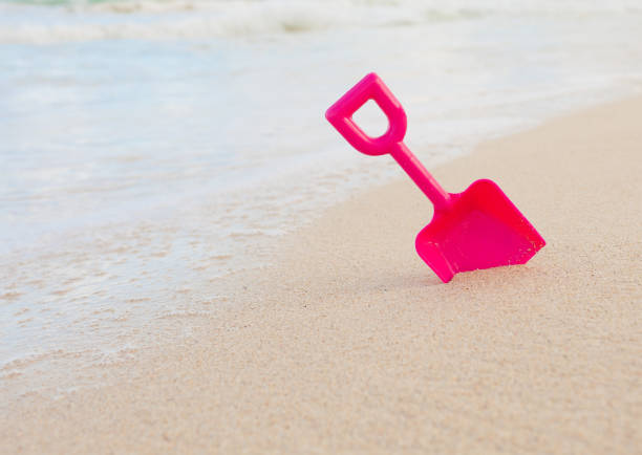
Teleop here, how wide is the pink toy shovel at pixel (455, 214) so I can set the jaws in centimetres?
8.4 centimetres
How long is the pink toy shovel at pixel (455, 214) in centimetres?
20.9 centimetres
To pick up the shovel shaft at pixel (421, 176), how wide is it across in centimetres?
1.4 centimetres
I'm about to grab the shovel grip at pixel (356, 103). How wide is it in centimetres?
5.6 centimetres
distance camera the shovel shaft at pixel (421, 176)
Report lengths in centimetres.
97.0 centimetres
Work out how far the shovel grip at pixel (356, 103) is from the camera's viewpoint. Report lengths in centimetres.
95.0 centimetres
If I'm looking through this camera, how far away is the pink toy shovel at pixel (455, 214) in centimetres?
97.9 centimetres
